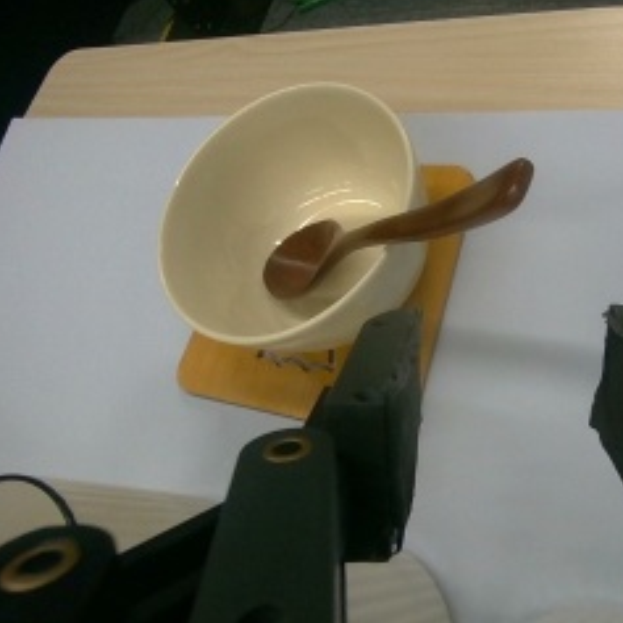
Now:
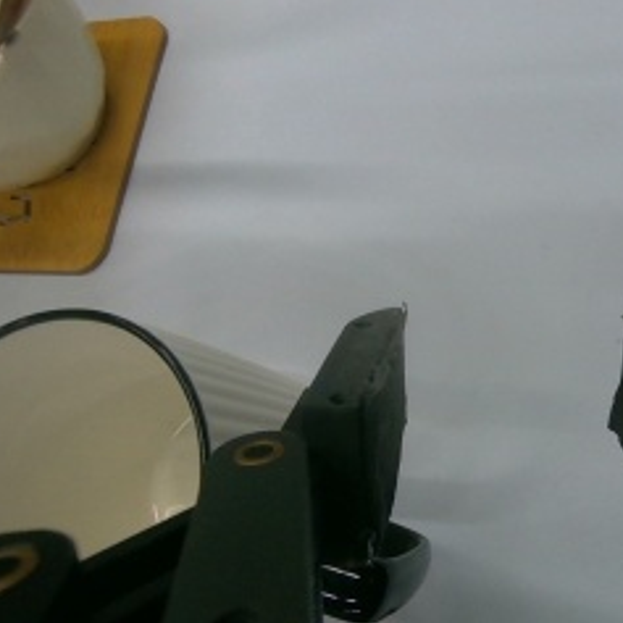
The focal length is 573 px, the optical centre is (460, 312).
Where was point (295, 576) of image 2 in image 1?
on the gripper
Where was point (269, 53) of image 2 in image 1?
[592, 223]
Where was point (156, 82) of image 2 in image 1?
[464, 237]
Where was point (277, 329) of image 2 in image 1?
[616, 552]
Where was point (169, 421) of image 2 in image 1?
out of view
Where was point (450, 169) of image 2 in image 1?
out of view
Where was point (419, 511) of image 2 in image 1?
out of view
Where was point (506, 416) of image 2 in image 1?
out of view
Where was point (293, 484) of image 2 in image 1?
on the gripper
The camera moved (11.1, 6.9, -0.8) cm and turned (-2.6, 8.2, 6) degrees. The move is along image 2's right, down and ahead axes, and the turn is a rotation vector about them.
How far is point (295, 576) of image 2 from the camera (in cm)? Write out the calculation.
Match in image 1: it moves with the camera, so can't triangulate
Estimated depth ~ 5.0 cm
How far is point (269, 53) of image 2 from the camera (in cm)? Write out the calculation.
Match in image 1: (592, 223)
Lens distortion: small
With the camera's turn undone = (592, 223) rotated by (2.6, -8.2, -6) degrees = (498, 189)
Parallax in x = 498 - 269 = 229 px
Pixels from centre = 498 - 460 = 38 px
Depth = (focal length * move right - pixels from centre * move ahead) / parallax = (573 * 11.1 - 38 * (-0.8)) / 229 = (6360.3 - (-30.4)) / 229 = 6390.7 / 229 = 27.9 cm
